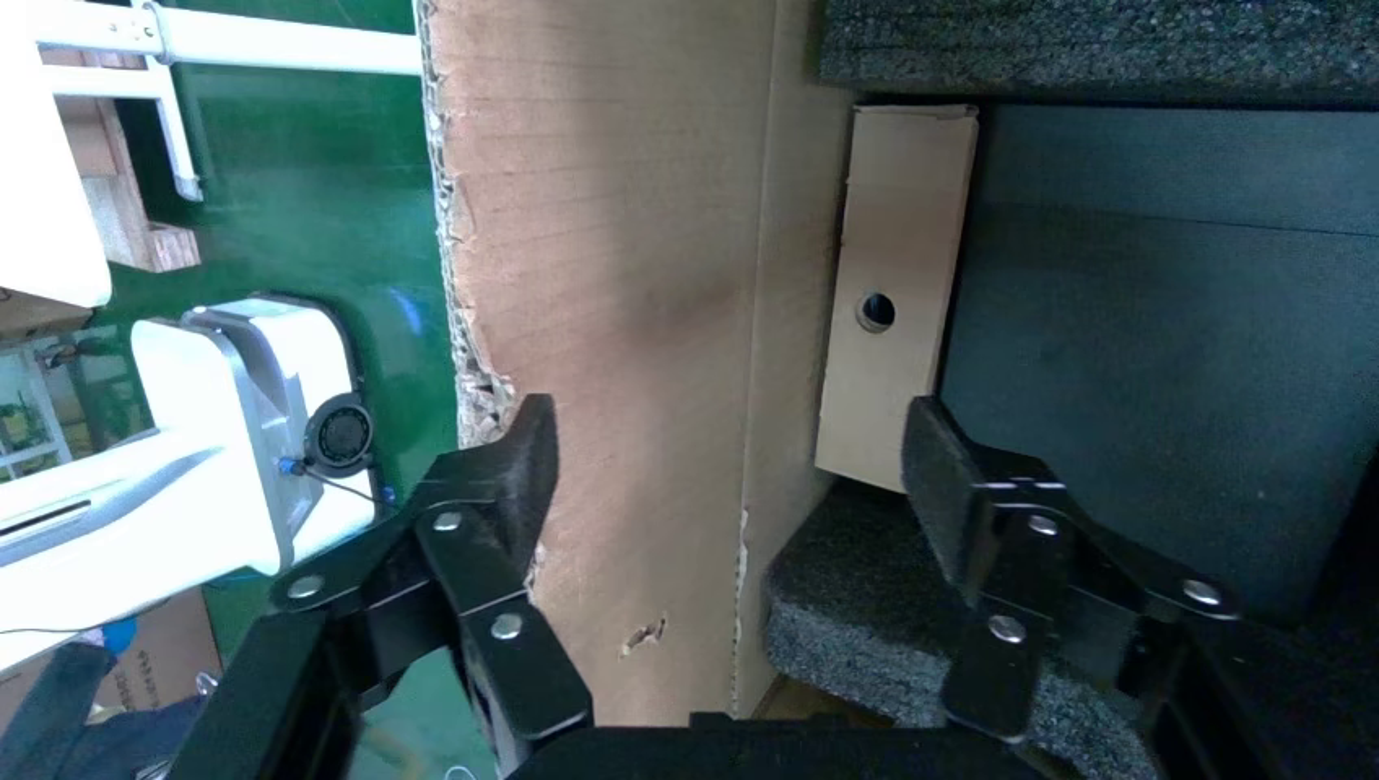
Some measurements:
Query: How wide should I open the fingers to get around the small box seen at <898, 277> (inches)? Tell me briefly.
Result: The real width of the small box seen at <898, 277> is roughly 2.1 in.
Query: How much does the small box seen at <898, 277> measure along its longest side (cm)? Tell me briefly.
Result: The real-world length of the small box seen at <898, 277> comes to approximately 18.0 cm.
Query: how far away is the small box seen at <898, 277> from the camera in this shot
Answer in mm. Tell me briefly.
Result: The camera sees the small box seen at <898, 277> at a depth of 316 mm.
